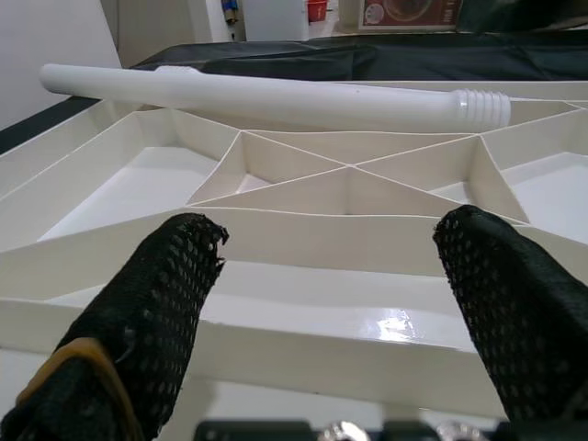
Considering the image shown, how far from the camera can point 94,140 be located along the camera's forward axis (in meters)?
0.286

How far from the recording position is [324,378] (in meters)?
0.132

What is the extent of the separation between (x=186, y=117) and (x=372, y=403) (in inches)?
10.50

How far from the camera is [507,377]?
0.070m

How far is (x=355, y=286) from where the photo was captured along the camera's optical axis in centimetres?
18.2

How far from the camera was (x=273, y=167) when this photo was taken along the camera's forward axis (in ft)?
0.883

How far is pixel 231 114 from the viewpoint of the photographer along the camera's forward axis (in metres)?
0.309

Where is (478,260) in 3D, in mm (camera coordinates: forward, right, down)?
(81, 40, 9)

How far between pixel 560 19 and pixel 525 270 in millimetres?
857

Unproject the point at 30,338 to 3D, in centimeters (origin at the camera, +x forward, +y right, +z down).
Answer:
(15.5, -11.2, 5.1)

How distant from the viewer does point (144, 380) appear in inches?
2.46

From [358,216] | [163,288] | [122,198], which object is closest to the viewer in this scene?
[163,288]

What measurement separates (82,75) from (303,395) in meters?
0.334

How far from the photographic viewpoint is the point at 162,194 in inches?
10.70

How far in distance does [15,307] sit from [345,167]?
0.170m

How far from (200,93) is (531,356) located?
0.296m

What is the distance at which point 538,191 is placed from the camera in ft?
0.784

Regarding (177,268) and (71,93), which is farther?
(71,93)

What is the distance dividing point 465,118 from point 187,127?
0.729 ft

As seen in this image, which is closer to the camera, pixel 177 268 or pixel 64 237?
pixel 177 268

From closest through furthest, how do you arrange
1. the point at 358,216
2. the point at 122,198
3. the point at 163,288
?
the point at 163,288
the point at 358,216
the point at 122,198

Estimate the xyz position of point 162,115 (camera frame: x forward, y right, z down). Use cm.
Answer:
(32.6, -11.9, -9.2)

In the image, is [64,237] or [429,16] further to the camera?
[429,16]
